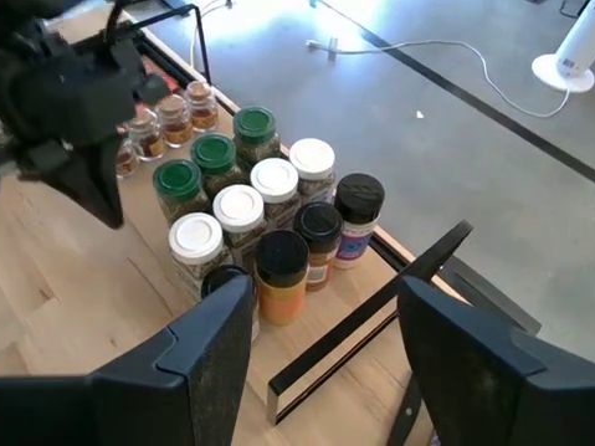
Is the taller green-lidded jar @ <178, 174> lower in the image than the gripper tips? No.
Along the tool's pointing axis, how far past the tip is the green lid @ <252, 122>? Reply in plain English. That'd be 328 millimetres.
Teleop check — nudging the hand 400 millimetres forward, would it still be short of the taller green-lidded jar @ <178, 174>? No
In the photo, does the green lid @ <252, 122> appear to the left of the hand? Yes
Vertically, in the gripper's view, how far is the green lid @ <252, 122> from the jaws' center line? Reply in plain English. Move 8 millimetres up.
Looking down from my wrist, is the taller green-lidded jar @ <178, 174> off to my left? Yes
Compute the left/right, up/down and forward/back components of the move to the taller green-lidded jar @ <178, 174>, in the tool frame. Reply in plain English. Move 116 millimetres left, 34 millimetres down and 274 millimetres forward.
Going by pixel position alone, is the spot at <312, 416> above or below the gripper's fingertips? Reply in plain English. The spot at <312, 416> appears below the gripper's fingertips in the photo.
